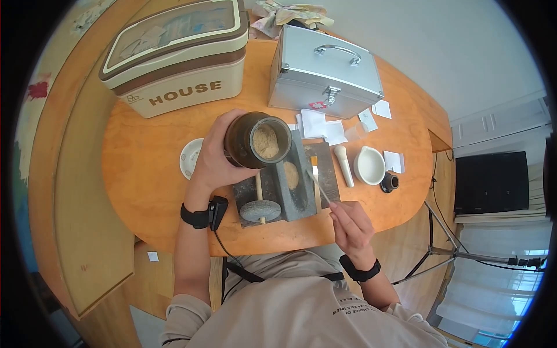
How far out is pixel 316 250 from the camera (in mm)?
526

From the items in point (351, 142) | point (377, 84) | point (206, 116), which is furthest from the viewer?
point (351, 142)

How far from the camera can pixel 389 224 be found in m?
0.472

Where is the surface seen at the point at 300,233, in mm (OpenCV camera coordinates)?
(38, 135, 413)

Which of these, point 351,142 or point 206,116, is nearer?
point 206,116

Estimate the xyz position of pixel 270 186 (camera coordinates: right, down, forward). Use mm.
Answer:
(-30, 20, 363)

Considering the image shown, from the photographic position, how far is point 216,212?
32.4cm

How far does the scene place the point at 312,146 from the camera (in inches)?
15.48

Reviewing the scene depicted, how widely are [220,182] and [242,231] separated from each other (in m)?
0.153

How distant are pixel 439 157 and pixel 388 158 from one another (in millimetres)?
1937

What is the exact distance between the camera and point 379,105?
509 mm

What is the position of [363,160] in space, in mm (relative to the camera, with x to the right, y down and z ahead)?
(199, -42, 421)

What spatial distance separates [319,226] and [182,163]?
359mm

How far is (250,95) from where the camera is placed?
0.403 m

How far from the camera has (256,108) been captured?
0.411 metres

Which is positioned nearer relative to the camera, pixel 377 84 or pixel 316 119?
pixel 377 84

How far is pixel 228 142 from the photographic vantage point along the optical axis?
0.232 meters

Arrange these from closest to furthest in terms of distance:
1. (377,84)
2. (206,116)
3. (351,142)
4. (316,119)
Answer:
(377,84) → (206,116) → (316,119) → (351,142)

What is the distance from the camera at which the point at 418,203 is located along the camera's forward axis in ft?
1.686

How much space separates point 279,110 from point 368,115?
0.278m

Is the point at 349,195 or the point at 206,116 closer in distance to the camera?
the point at 206,116

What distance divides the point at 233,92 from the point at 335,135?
0.276m

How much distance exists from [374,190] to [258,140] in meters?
0.386
